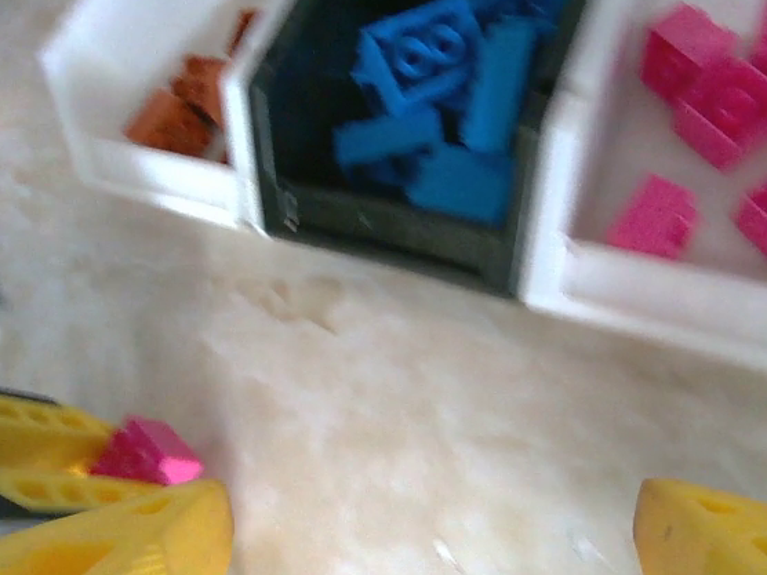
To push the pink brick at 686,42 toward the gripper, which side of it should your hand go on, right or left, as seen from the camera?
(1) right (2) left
(1) right

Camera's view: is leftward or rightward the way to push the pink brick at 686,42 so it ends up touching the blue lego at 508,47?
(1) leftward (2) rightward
(1) leftward

